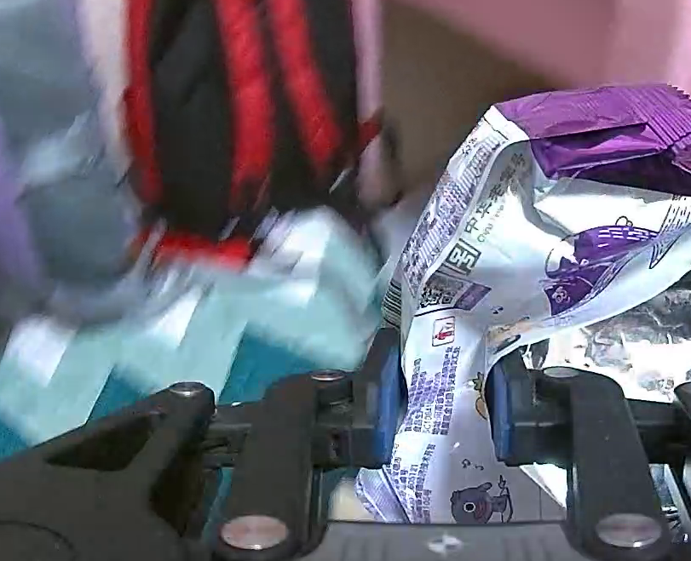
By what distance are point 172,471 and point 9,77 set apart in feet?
1.600

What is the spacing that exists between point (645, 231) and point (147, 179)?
629 mm

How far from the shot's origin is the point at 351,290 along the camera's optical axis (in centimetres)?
68.1

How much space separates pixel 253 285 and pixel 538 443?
0.614 meters

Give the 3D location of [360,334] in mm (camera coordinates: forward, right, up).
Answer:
(634, 15, -53)

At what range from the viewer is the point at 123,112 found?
65.7cm

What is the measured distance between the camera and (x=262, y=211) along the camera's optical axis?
2.356 feet

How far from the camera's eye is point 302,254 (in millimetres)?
720

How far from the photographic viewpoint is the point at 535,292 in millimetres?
120

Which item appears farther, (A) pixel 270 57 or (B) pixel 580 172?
(A) pixel 270 57

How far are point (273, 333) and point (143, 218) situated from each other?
0.191 m

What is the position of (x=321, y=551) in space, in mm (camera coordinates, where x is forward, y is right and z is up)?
(62, -3, -28)

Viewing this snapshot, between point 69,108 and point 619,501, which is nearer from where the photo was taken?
point 619,501

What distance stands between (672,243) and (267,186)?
2.029ft

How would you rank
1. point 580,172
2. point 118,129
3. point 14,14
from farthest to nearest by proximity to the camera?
point 118,129
point 14,14
point 580,172

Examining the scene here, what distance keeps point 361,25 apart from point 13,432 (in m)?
0.579

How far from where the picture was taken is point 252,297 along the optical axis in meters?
0.682

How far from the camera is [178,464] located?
0.081 meters

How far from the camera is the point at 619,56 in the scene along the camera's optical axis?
368 millimetres

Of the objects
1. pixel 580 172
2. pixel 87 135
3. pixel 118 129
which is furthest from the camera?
pixel 118 129

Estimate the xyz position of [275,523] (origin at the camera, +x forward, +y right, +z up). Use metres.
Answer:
(0.066, -0.008, -0.027)

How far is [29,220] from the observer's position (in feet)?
1.720

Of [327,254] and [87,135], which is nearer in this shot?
[87,135]
